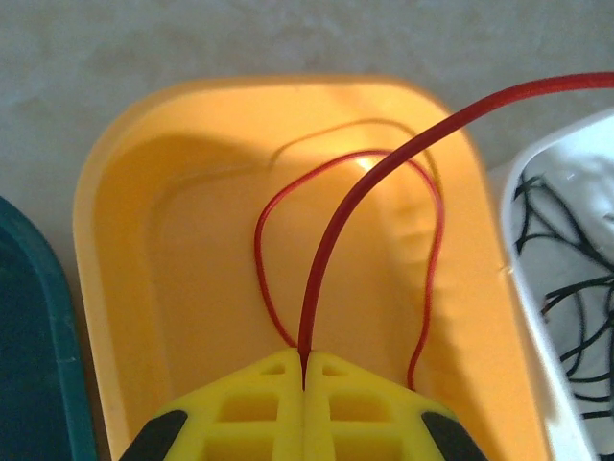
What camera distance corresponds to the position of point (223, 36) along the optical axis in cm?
20.1

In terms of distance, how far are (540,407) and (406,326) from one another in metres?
0.072

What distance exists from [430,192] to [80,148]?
168 mm

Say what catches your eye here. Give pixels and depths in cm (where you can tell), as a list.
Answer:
- orange bin (163,240): 17.3 cm
- red cable (384,173)
- teal bin (29,336): 15.1 cm

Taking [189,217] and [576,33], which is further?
[576,33]

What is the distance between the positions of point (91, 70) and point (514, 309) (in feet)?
0.728

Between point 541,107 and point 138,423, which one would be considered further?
point 541,107

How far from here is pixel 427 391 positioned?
0.212 m

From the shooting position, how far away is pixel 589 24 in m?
0.320

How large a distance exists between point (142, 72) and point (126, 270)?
101 mm

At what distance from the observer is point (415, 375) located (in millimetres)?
212

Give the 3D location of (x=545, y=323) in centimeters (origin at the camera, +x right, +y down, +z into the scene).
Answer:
(16.8, 6.1, 25.6)

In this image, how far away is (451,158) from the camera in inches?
6.81

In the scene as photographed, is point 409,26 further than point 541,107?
No

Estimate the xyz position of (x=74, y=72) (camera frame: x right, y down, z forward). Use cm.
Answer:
(-10.5, -7.4, 17.3)

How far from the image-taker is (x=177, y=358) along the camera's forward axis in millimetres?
171

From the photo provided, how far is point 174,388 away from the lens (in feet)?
0.552

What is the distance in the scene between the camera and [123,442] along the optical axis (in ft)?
0.348
